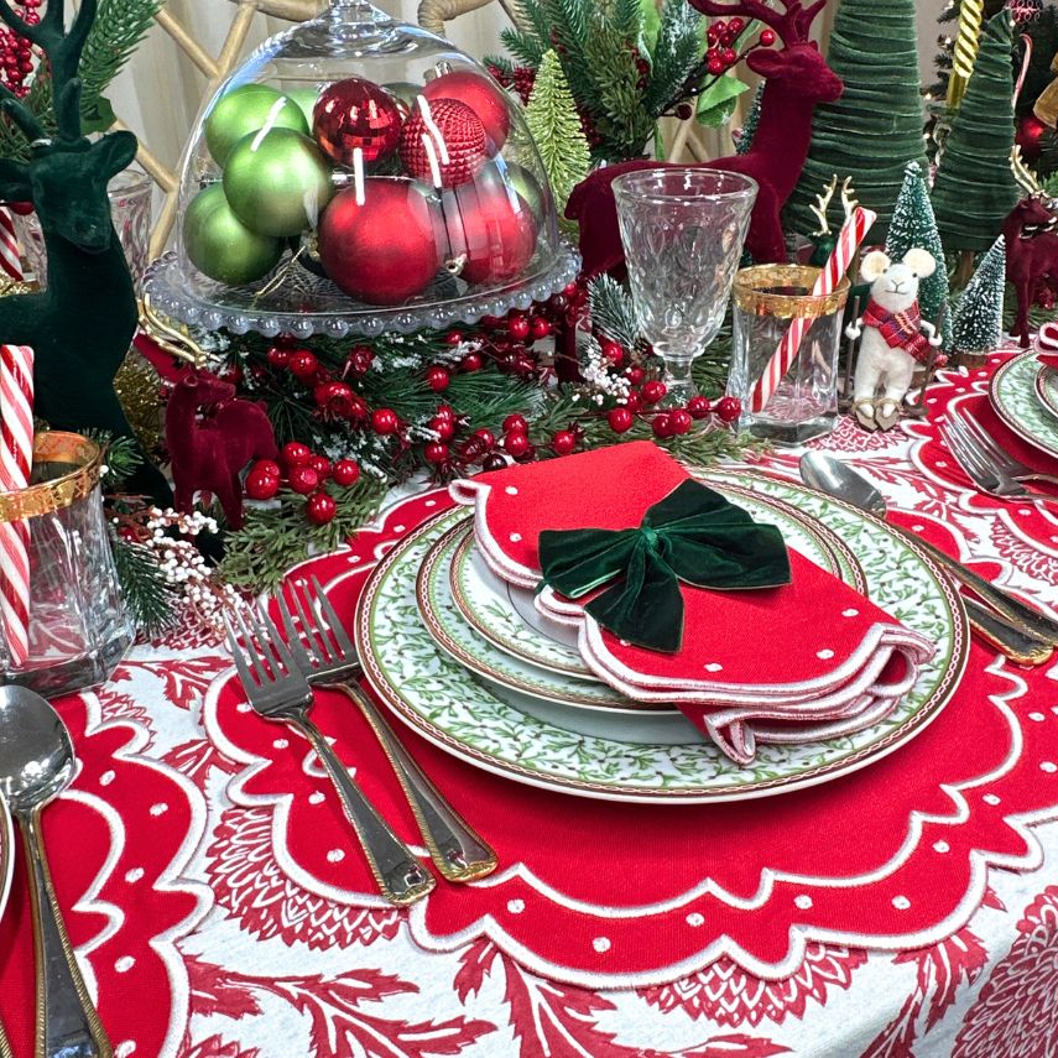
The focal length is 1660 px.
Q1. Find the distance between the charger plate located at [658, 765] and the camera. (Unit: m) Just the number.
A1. 0.723

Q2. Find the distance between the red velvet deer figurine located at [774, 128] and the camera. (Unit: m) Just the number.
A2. 1.187

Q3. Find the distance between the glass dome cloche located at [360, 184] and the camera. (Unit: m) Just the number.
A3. 0.981

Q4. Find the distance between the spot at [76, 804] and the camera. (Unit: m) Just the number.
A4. 0.741

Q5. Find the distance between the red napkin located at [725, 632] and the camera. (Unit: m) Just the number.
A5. 0.749

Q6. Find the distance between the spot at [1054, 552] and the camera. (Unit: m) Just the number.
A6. 0.925

